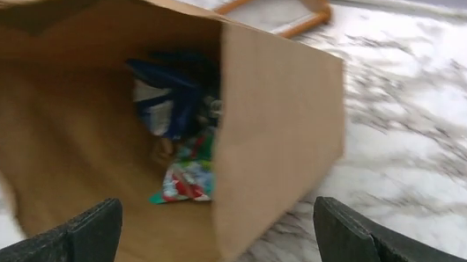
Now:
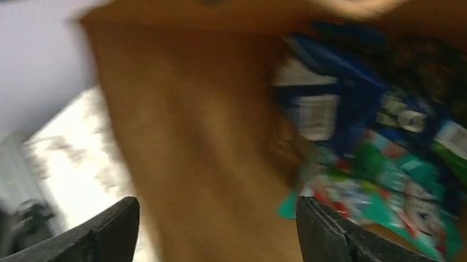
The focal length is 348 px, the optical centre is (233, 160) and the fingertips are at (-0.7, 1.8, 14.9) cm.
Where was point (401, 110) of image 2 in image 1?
[211, 101]
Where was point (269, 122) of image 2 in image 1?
[145, 137]
